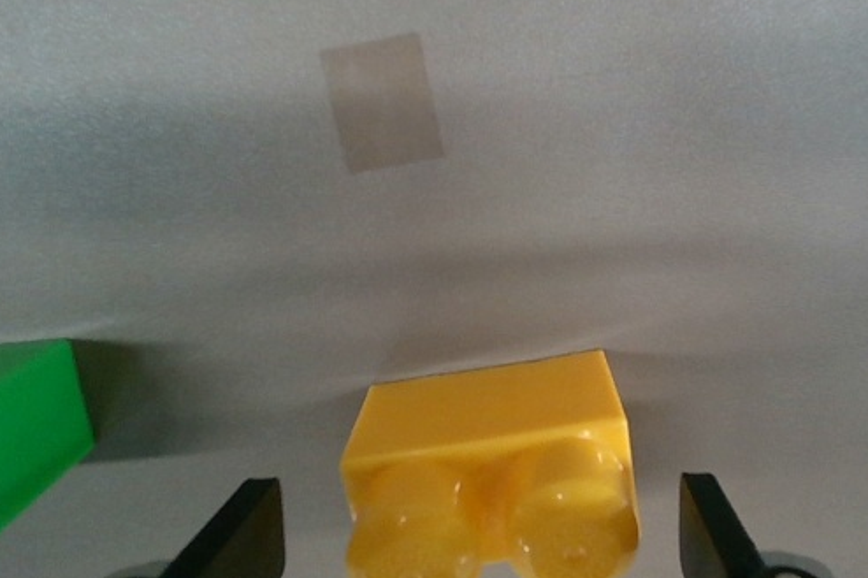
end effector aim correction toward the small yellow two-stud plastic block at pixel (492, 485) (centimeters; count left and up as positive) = [-0.3, +0.7]
